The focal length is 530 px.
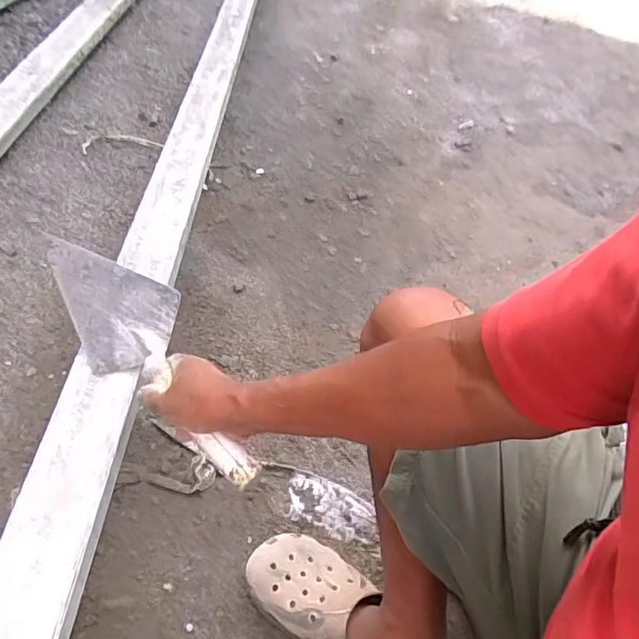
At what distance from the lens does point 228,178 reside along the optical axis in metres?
1.247

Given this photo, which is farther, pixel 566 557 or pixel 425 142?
pixel 425 142

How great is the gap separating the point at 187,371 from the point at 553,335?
0.353 meters

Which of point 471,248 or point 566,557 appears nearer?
point 566,557

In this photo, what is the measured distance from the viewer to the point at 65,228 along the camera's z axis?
1.069 meters

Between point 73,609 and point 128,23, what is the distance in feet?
5.951

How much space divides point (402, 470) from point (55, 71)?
4.412 ft

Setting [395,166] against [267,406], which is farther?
[395,166]

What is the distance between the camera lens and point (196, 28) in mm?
1750

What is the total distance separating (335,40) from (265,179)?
811 mm

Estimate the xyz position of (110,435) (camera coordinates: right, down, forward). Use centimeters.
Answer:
(-22.5, 12.5, 57.1)

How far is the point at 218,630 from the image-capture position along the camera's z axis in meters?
0.654

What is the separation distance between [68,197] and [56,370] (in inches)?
18.04

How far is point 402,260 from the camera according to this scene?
3.718 ft

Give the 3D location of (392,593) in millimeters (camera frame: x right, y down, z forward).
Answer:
(83, 311, 601)

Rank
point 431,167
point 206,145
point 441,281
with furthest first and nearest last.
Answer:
point 431,167, point 441,281, point 206,145

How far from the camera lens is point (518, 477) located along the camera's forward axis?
469 mm

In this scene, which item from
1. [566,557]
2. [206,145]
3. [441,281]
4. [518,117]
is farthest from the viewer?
[518,117]

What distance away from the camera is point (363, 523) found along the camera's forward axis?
0.771 metres

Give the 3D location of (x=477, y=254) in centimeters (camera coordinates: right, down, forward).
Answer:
(34.2, -13.9, 114.5)

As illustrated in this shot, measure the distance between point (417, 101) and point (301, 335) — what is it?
927 mm

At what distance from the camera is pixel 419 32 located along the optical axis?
190.6cm

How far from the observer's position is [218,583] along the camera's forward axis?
0.690 meters
